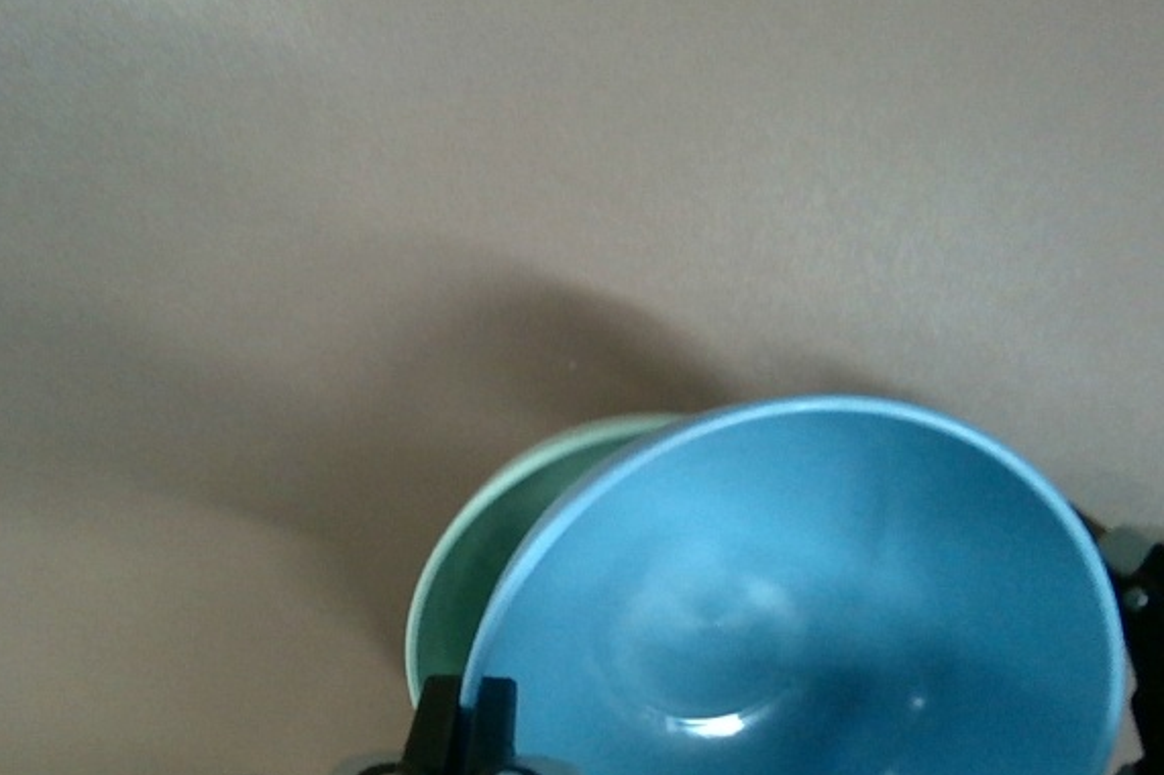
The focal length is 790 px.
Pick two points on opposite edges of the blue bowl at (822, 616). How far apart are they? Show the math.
Real span ≈ 11.5 cm
Edge pixels: (543, 519), (1109, 746)
Apparent span = sqrt((1109 - 543)^2 + (746 - 519)^2) = 610 px
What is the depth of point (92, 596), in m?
0.259
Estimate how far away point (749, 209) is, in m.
0.225
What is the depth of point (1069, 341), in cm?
24.0
